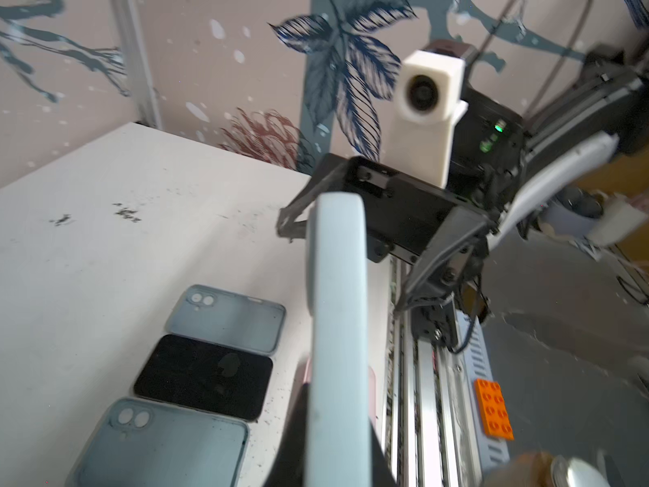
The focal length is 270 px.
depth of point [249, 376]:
34 cm
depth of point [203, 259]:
46 cm
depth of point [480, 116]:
22 cm
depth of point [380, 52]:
54 cm
